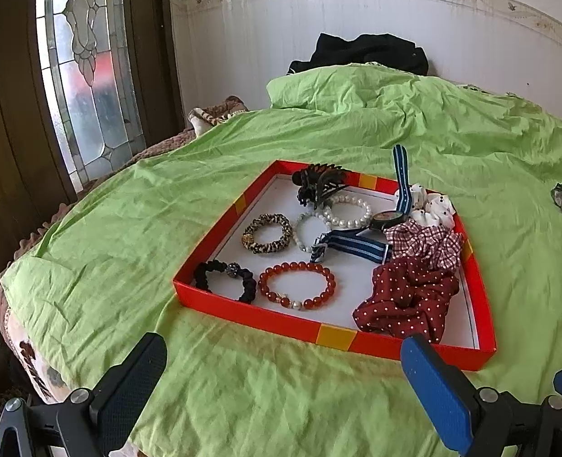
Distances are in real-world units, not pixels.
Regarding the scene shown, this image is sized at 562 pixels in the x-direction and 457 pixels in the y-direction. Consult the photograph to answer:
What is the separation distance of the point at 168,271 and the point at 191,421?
0.491 feet

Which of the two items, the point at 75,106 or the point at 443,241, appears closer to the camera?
the point at 443,241

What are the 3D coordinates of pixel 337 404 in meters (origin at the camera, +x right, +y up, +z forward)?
(0.036, -0.110, 0.148)

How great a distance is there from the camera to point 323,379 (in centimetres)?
16.6

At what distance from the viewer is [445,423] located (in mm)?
57

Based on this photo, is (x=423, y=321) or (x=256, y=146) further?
(x=256, y=146)

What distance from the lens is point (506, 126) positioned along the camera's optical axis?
0.48 meters

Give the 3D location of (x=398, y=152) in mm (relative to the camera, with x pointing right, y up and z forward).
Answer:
(137, 92, 300)

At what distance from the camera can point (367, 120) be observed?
22.26 inches

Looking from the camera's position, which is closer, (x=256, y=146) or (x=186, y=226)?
(x=186, y=226)

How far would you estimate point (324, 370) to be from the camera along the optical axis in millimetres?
173

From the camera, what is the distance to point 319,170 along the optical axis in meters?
0.37

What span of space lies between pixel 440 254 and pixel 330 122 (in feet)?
1.37

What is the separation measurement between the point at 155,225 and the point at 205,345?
0.588 feet

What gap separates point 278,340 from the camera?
19.7cm

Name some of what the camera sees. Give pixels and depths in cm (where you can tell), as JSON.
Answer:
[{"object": "green sheet", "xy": [241, 428], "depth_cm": 14.1}, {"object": "red bead bracelet", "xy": [296, 285]}, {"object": "red tray", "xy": [334, 334], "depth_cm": 17.8}, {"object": "pearl bracelet", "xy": [348, 213]}, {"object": "leopard-print band", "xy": [268, 232]}, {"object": "black bead bracelet", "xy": [225, 279]}]

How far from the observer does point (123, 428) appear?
0.194ft

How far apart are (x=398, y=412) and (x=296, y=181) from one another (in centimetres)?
28.4
